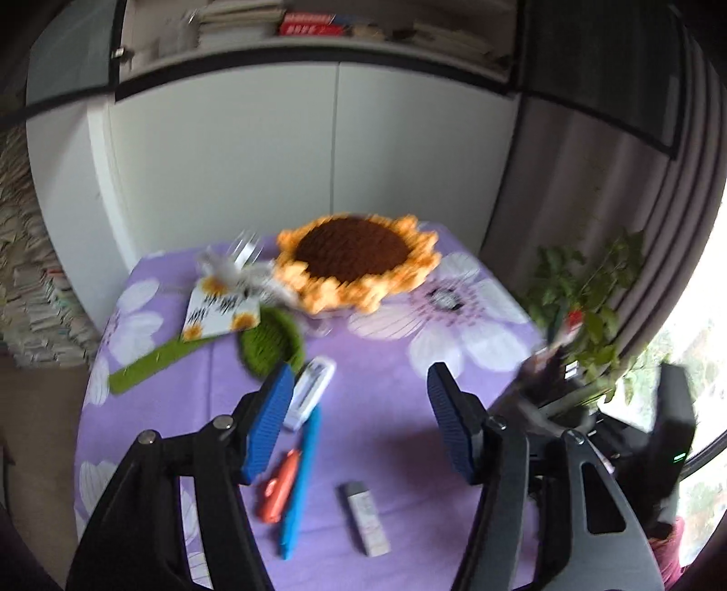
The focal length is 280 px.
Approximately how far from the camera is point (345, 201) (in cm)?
67.0

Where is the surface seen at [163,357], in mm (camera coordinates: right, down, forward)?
(-212, 64, 232)

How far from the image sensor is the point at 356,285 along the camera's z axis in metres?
0.284

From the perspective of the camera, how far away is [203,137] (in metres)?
0.445

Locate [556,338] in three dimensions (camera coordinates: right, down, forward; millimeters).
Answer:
(128, 28, 153)

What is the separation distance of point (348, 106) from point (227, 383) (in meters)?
0.579

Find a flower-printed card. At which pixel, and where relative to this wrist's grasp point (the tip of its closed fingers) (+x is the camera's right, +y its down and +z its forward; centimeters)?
(221,314), offset (-15.2, -1.6, 13.7)

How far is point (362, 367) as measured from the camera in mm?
277

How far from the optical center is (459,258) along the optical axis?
17.33 inches

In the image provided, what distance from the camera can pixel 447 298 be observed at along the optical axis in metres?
0.368

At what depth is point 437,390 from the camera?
109 millimetres

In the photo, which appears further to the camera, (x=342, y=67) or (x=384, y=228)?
(x=342, y=67)

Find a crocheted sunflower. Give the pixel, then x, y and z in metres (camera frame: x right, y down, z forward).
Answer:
(359, 262), at (-0.006, -0.037, 0.295)

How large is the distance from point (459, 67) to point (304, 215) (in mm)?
577

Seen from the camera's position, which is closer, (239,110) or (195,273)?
(195,273)

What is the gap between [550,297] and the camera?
49.1 centimetres

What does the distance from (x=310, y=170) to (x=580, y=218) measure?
0.720 m

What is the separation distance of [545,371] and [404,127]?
629mm

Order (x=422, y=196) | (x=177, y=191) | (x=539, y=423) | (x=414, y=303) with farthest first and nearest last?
(x=422, y=196) → (x=177, y=191) → (x=414, y=303) → (x=539, y=423)
